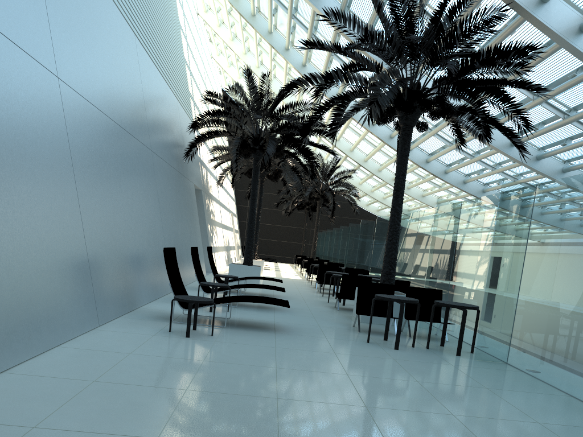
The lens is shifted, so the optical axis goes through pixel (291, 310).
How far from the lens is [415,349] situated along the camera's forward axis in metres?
7.82

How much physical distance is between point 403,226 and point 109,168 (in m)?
7.50

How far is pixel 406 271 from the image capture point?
1293cm

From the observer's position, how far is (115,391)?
421 cm

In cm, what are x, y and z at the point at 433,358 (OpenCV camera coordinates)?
(207, 69, 724)

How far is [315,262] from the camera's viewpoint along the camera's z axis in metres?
22.3

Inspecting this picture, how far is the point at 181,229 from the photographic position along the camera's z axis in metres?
14.0

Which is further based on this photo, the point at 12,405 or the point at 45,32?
the point at 45,32

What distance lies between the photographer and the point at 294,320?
9.51m

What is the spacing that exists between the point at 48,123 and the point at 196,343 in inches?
126

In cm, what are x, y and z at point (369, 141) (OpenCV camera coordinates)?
(384, -839, 2456)

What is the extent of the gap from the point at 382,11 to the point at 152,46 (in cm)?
654

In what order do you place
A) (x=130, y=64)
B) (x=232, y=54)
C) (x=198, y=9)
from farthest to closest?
(x=232, y=54)
(x=198, y=9)
(x=130, y=64)

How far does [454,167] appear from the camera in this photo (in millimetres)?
20642

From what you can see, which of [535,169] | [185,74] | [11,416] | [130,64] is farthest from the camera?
[185,74]

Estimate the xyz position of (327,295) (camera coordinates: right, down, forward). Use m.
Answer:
(1.12, -0.50, 15.69)

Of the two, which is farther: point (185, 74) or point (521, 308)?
point (185, 74)

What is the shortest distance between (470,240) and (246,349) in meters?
5.17

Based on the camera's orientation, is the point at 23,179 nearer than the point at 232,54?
Yes

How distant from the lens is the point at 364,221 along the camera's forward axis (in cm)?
1835

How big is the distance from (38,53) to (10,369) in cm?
389

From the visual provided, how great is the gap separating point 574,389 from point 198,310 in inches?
245

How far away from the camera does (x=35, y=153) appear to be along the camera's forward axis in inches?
218
